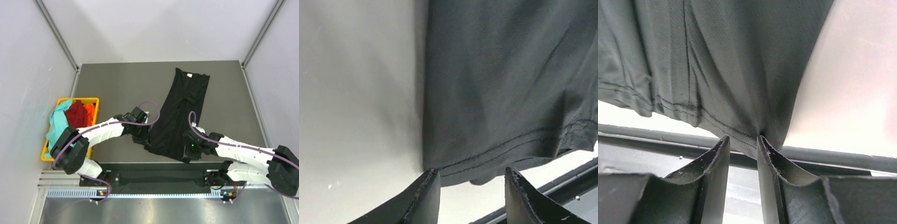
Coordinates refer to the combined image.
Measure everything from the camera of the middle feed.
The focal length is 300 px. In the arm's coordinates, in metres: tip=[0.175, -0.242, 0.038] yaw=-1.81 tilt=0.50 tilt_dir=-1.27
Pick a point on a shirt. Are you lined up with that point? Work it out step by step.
Shirt: pixel (527, 67)
Where the gripper would land: (455, 152)
Offset right in the image ≈ 0.041 m
Offset up in the image ≈ 0.041 m
Image right, in the arm's axes = (cos(yaw), sin(yaw)) = (cos(-1.81), sin(-1.81)) = (-0.237, -0.972)
Image up, in the arm's axes = (-sin(yaw), cos(yaw)) = (0.972, -0.237)
Move = offset right · image right + offset up · image up = 0.041 · (-0.237, -0.972) + 0.041 · (0.972, -0.237) = (0.030, -0.050) m
Goal = tip + move = (0.175, -0.242) + (0.030, -0.050) = (0.205, -0.292) m
Distance to move = √(0.030² + (-0.050)²) = 0.058 m
Lined up (within 0.02 m)? 0.058 ≥ 0.02, so no
